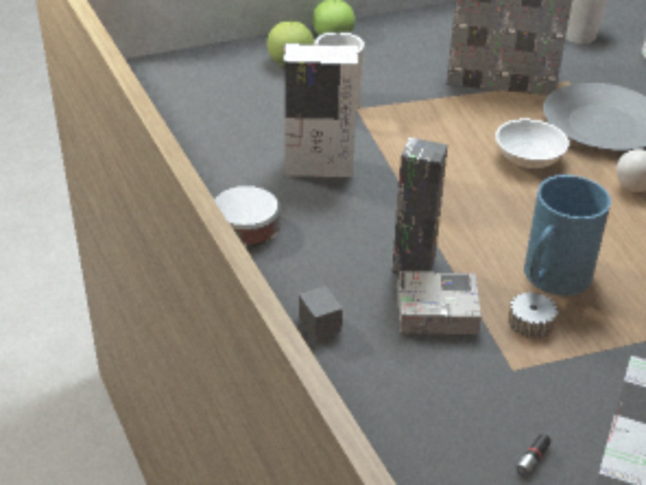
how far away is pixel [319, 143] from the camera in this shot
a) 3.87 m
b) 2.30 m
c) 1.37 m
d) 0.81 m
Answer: c)
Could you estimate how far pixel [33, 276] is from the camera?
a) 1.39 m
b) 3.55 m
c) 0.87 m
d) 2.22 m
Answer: d)
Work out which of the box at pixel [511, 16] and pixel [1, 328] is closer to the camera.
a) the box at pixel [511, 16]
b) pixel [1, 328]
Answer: a)
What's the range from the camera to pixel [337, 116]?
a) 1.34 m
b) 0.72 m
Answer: a)
